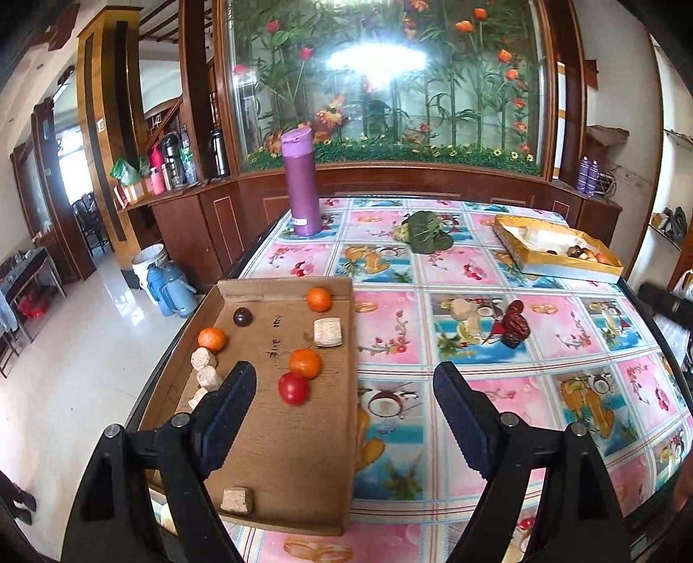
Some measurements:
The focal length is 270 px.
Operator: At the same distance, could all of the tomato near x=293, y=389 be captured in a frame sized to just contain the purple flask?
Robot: Yes
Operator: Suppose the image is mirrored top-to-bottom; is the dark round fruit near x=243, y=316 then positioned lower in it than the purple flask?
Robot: No
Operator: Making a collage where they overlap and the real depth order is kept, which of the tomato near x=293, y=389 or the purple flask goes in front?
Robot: The tomato
